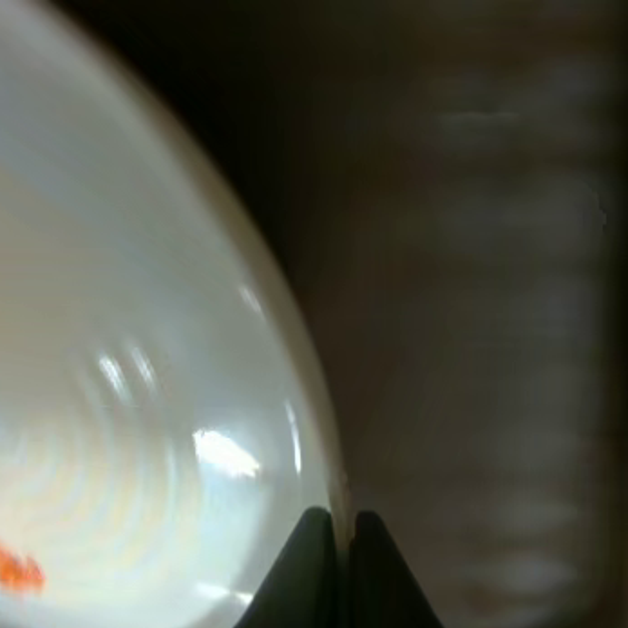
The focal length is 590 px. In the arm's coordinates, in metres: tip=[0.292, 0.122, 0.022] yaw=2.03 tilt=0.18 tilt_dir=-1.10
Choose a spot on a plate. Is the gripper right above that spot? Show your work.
Plate: pixel (53, 444)
Going straight down, the gripper lands at: (367, 429)
Offset right in the picture ~ -0.070 m
Offset up in the picture ~ -0.008 m
Picture right, in the arm's axes = (cos(yaw), sin(yaw)) = (cos(2.03), sin(2.03)) = (-0.443, 0.896)
Picture up, in the arm's axes = (-sin(yaw), cos(yaw)) = (-0.896, -0.443)
Move = offset right * picture right + offset up * picture up = -0.070 * (-0.443, 0.896) + (-0.008) * (-0.896, -0.443) = (0.038, -0.059) m
New position = tip + move = (0.292, 0.122) + (0.038, -0.059) = (0.330, 0.063) m
Length of the move = sqrt(0.038**2 + (-0.059)**2) = 0.070 m
Lined up (within 0.02 m)? 0.070 >= 0.02, so no
